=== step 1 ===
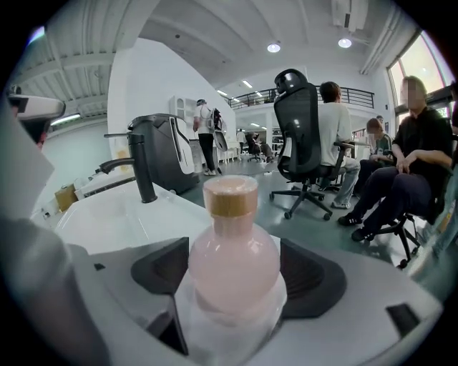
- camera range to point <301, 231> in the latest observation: 0.7 metres
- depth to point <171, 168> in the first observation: 1.2 metres
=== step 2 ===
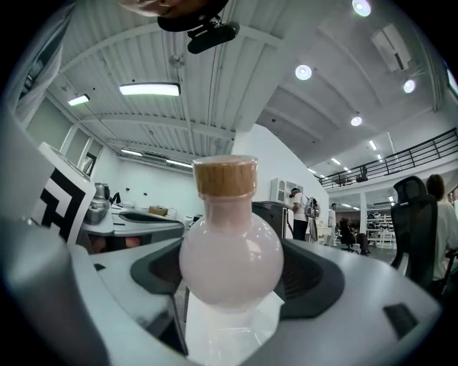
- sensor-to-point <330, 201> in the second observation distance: 4.9 metres
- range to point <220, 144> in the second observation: 2.8 metres
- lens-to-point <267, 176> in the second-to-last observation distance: 2.1 metres
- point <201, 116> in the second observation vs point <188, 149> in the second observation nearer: Point <201, 116> in the second observation
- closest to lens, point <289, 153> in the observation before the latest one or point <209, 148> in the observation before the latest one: Point <289, 153> in the observation before the latest one
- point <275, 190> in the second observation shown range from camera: 2.6 metres
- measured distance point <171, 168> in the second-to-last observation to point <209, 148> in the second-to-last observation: 1.1 metres
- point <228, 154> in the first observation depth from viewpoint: 3.7 metres
